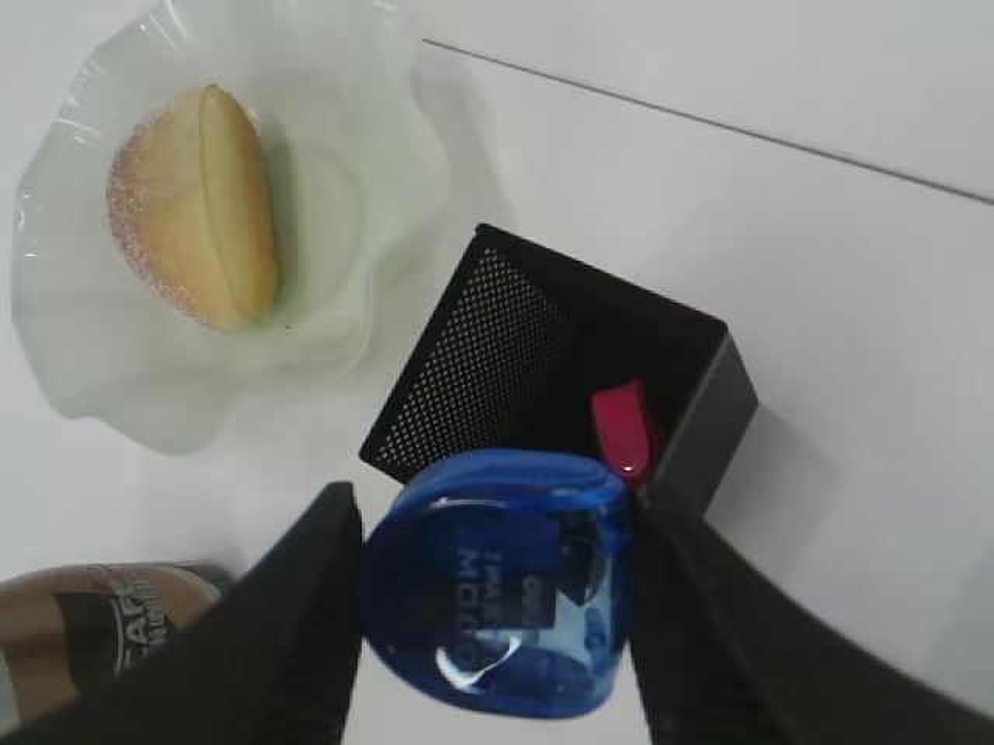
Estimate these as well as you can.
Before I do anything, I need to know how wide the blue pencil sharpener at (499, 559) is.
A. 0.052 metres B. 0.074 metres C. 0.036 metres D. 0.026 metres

C.

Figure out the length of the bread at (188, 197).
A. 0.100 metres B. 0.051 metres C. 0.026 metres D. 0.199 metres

A.

